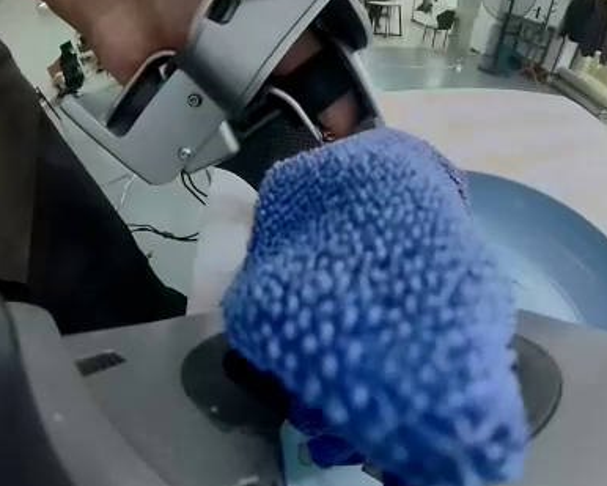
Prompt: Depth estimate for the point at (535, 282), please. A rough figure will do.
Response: The point at (535, 282) sits about 12 cm away.

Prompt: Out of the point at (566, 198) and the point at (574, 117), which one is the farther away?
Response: The point at (574, 117) is further away.

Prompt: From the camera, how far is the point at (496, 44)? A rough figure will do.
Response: I'd say 188 cm.

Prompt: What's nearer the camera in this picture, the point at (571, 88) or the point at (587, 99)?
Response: Pretty sure it's the point at (587, 99).

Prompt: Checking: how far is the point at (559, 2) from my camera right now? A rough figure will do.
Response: Close to 71 cm.

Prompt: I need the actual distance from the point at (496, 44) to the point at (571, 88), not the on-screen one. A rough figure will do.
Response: Estimated: 141 cm.

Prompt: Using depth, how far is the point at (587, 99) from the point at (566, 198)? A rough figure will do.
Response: About 323 cm.

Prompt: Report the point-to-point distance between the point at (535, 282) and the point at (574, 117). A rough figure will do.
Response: Roughly 37 cm.

